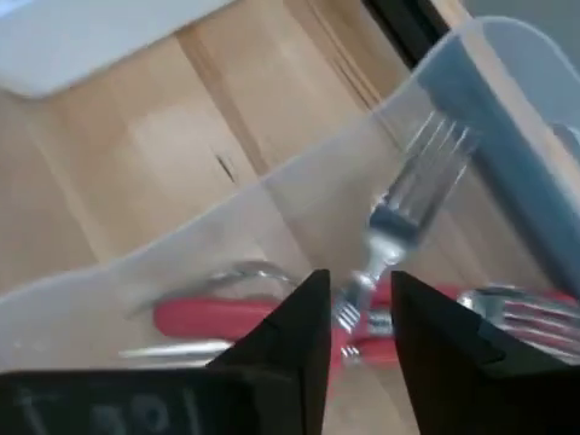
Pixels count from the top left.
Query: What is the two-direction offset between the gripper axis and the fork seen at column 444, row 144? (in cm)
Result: 4.5 cm to the right, then 2.3 cm up
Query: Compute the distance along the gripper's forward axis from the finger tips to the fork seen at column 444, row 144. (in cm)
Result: 9.3 cm
